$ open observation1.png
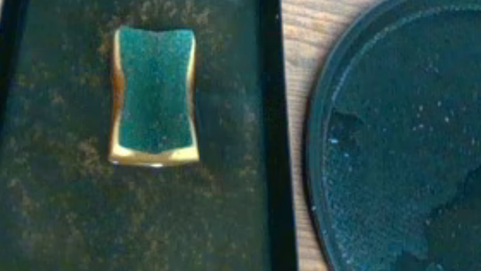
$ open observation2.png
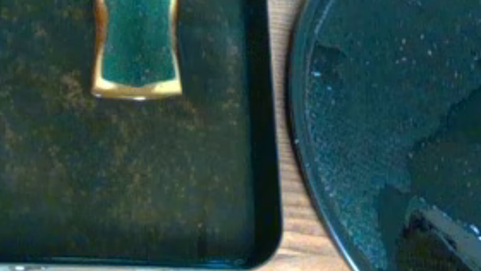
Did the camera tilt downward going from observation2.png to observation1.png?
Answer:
no
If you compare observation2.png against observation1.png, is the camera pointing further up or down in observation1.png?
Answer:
up
